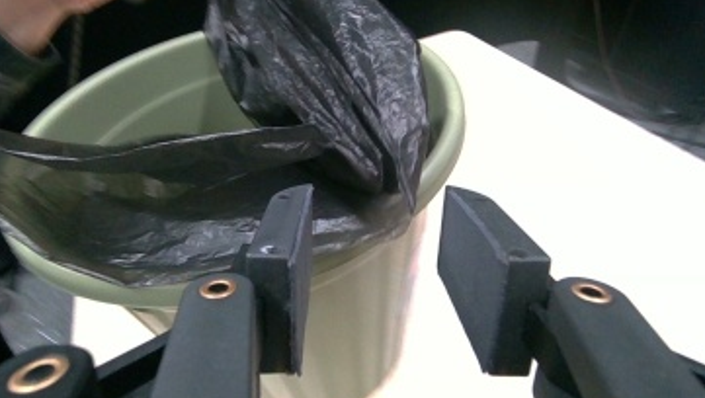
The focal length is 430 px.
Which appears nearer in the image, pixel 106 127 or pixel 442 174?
pixel 442 174

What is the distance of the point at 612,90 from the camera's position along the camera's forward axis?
1.61 m

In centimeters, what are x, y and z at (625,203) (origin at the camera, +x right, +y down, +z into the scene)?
(25.1, 0.4, 39.9)

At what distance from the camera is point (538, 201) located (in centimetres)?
40.9

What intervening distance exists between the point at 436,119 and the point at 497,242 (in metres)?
0.14

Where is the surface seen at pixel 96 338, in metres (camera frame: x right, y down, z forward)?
(-0.210, 0.114, 0.341)

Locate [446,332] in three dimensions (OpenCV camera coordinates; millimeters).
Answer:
(70, 100, 323)

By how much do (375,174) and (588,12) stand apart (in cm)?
171.2

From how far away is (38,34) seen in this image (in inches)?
13.44

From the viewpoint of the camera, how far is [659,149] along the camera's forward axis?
44.9cm

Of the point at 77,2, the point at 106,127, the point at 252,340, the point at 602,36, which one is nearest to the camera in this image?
the point at 252,340

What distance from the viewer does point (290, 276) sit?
7.1 cm

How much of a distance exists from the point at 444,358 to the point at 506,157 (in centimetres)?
24.1

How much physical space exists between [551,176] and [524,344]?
0.40m

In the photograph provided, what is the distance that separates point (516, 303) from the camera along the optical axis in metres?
0.07

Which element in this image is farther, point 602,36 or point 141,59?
point 602,36

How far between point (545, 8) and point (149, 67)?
1639 millimetres

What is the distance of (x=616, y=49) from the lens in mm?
1518

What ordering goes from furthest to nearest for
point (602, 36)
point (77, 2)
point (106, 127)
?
point (602, 36) → point (77, 2) → point (106, 127)

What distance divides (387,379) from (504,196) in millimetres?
213

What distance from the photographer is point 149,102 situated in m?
0.28

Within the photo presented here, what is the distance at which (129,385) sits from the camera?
6.2 cm

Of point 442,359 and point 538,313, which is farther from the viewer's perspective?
point 442,359
